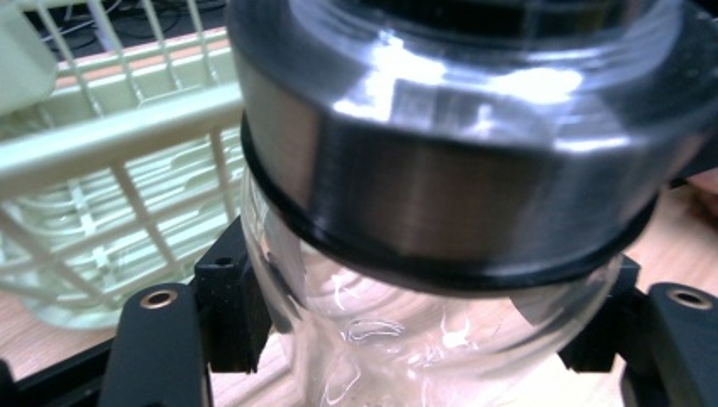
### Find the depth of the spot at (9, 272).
It's about 11.6 centimetres away.

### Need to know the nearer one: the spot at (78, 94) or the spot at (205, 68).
That would be the spot at (78, 94).

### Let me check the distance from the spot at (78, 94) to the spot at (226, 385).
My estimate is 23.0 centimetres.

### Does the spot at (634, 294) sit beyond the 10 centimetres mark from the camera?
No

